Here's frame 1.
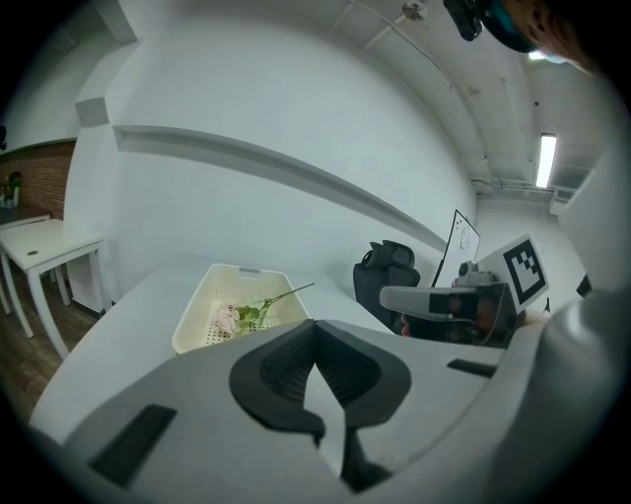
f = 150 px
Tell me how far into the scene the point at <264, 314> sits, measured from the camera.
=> ~0.381 meters
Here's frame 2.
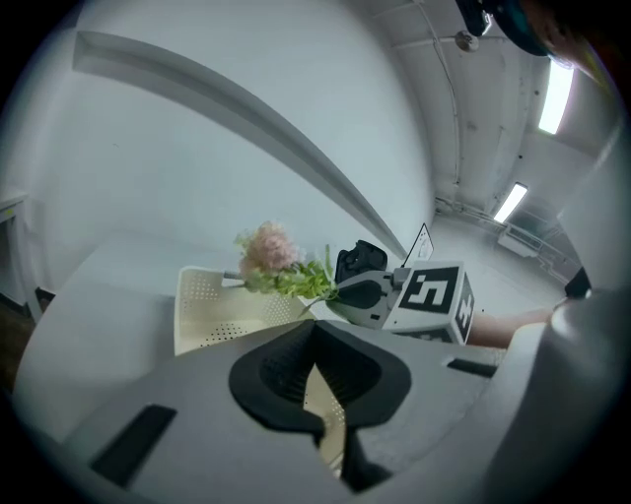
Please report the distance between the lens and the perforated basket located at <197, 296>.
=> ~0.253 meters
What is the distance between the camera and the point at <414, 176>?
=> ~1.695 meters
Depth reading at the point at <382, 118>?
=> ~0.956 meters
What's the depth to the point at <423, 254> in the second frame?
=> ~1.950 meters
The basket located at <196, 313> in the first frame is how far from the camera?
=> ~0.255 meters
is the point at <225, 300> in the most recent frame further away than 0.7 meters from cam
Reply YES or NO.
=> NO
